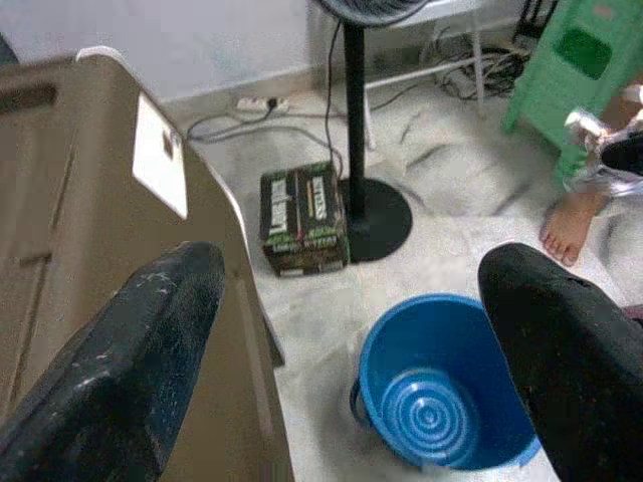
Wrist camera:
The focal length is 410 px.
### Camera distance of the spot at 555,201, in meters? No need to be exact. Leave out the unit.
1.06

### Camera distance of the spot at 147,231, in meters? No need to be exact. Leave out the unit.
0.24

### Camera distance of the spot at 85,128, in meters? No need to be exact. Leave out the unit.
0.24

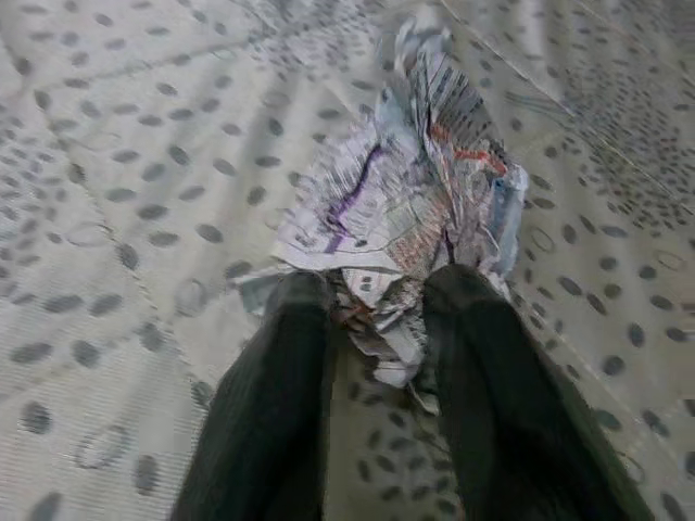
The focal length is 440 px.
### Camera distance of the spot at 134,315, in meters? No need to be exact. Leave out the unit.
0.11

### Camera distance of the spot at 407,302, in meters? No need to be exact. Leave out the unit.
0.10

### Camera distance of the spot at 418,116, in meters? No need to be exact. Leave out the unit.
0.13

